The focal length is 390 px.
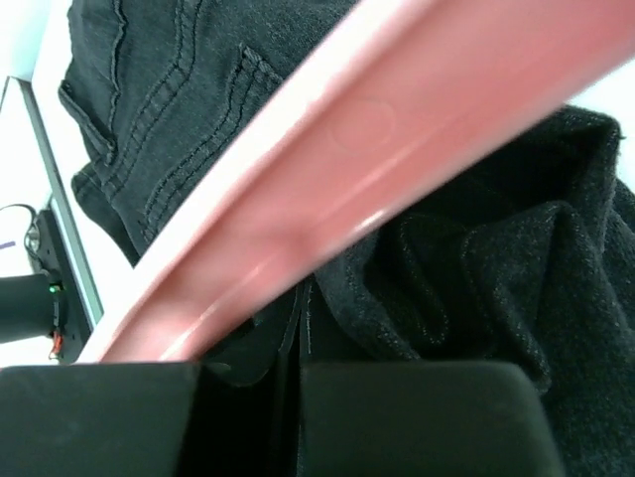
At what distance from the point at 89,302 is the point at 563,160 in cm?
38.4

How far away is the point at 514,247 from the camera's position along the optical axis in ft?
0.340

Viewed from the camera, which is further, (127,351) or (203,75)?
(203,75)

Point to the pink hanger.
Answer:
(347,159)

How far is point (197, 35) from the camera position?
14.9 cm

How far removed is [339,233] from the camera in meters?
0.080

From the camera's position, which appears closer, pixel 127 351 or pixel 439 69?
pixel 439 69

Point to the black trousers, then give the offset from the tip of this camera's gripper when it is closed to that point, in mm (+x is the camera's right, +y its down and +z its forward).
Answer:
[496, 278], offset (52, -9, -45)

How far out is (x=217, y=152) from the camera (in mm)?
166

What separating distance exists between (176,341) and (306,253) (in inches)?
2.03

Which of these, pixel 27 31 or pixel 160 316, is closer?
pixel 160 316

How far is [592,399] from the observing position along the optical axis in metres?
0.093

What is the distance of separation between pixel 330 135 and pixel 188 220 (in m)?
0.033

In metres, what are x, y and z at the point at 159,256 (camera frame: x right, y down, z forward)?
(-0.034, 0.003, 0.084)

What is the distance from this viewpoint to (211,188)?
0.236 ft

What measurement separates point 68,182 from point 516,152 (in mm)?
410

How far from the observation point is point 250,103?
0.482 feet

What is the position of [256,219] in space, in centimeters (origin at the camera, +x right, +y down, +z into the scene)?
(-1.2, -0.4, 7.8)

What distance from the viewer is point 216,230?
79 millimetres
